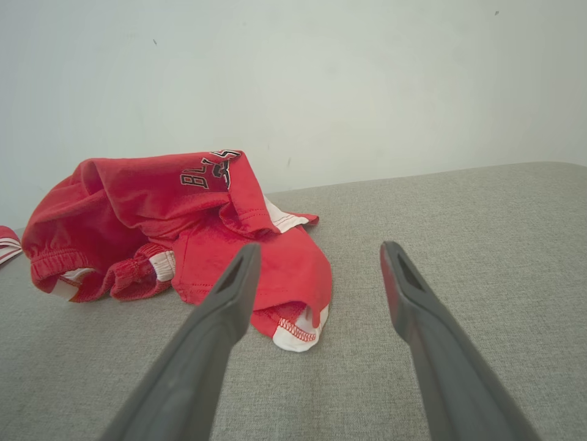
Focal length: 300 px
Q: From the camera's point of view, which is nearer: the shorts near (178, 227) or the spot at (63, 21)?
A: shorts near (178, 227)
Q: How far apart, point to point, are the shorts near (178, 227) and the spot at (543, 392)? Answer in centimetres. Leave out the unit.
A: 29.0
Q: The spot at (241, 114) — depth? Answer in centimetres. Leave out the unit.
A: 60.1
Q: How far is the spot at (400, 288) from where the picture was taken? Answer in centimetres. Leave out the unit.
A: 8.2
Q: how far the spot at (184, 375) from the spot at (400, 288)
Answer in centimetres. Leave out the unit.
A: 5.9
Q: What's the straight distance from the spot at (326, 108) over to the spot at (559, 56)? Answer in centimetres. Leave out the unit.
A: 40.7
